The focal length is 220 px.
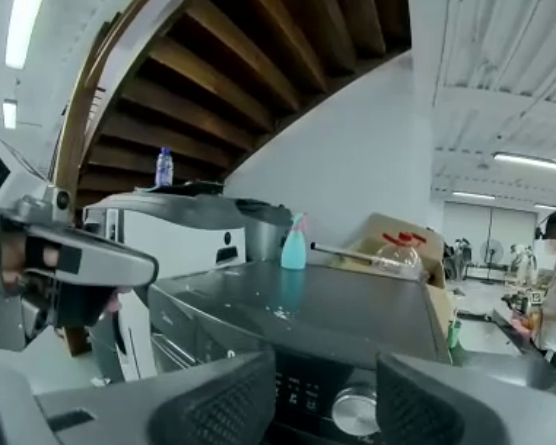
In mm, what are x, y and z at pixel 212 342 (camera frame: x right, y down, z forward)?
(-112, 188, 327)

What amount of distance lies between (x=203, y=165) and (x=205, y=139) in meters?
0.349

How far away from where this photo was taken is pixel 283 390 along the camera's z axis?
250 millimetres

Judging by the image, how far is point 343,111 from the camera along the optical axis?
5.530 feet

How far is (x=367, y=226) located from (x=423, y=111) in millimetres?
1262

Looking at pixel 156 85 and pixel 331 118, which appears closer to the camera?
pixel 156 85

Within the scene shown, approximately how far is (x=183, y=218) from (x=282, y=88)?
4.308ft

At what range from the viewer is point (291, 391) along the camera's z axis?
24.5cm

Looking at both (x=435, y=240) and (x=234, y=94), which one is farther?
(x=234, y=94)

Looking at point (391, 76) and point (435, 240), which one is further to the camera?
point (391, 76)

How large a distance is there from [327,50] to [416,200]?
136.8 centimetres

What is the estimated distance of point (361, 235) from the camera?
1.645 metres

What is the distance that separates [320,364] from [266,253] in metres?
1.166

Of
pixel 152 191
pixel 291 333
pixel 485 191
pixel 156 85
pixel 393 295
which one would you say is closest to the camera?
pixel 291 333

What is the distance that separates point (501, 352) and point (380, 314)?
2.878ft

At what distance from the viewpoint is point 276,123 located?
1.923 meters

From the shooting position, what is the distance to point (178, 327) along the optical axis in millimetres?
387

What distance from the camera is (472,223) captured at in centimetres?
489.3

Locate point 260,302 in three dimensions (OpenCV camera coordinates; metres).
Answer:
(-0.036, 0.151, 0.405)

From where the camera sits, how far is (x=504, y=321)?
0.800 metres

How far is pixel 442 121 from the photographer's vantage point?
2.428 metres

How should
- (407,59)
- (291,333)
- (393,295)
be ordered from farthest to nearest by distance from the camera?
(407,59) > (393,295) > (291,333)

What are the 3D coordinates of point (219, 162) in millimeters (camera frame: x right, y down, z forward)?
(-549, -557, 2075)
